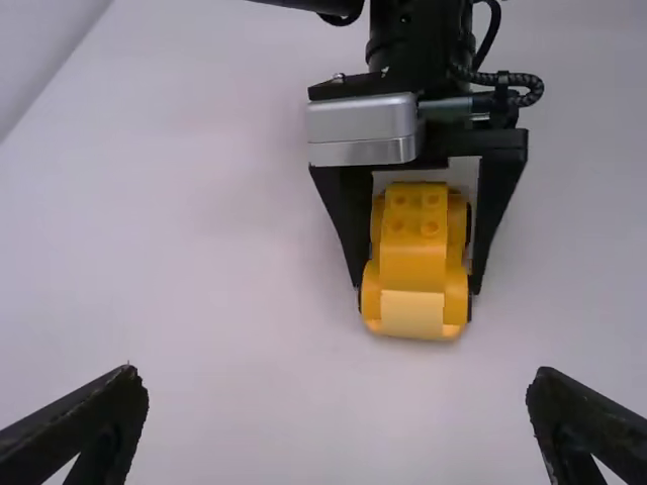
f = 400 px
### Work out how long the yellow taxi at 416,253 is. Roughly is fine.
8 centimetres

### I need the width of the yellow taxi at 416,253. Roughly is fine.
5 centimetres

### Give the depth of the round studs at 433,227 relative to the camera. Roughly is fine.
19 centimetres

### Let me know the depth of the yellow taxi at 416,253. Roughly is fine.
19 centimetres

